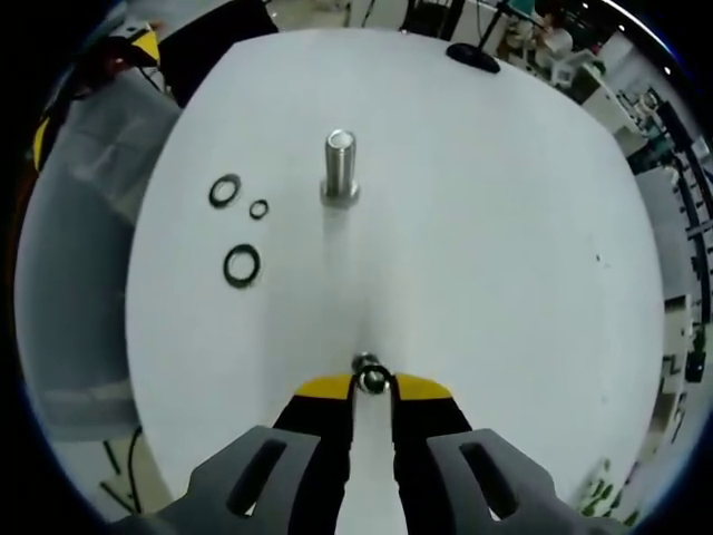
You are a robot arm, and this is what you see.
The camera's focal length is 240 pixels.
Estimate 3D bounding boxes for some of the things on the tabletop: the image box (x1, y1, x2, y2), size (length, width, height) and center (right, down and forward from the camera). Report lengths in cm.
- silver metal bolt: [321, 129, 359, 208]; [2.6, 2.5, 6.5]; [-1.2, -6.4, 15.7] cm

